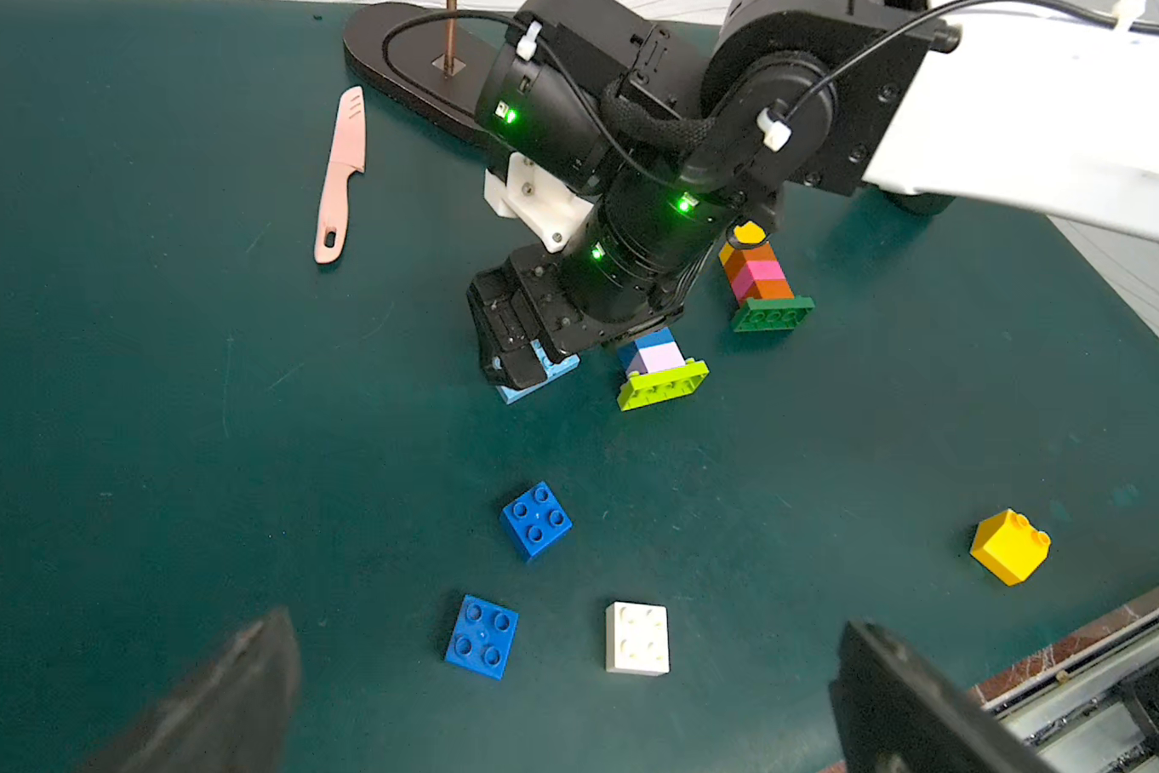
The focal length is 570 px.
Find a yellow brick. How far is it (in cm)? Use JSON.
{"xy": [1010, 546], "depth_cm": 40.1}
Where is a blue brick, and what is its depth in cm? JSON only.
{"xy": [482, 634], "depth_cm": 31.0}
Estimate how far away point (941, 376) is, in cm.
50.6
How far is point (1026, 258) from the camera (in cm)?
63.1
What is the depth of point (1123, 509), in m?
0.474
